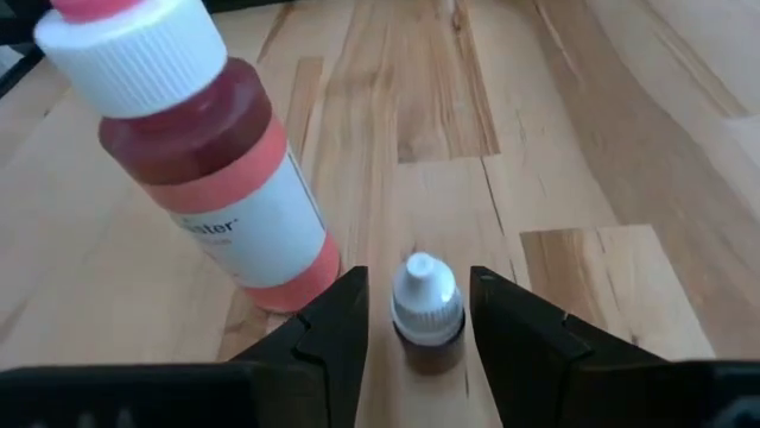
> If a sheet were pulled sideways across the picture so it covered the white cap located at x=425, y=304 before the pink bottle located at x=194, y=136, which side would it come from, right or left?
Right
> Suppose wrapping paper unrolled sideways across the frame reached the white cap located at x=425, y=304 first and the pink bottle located at x=194, y=136 second. Which edge, right or left, did it start at?
Right
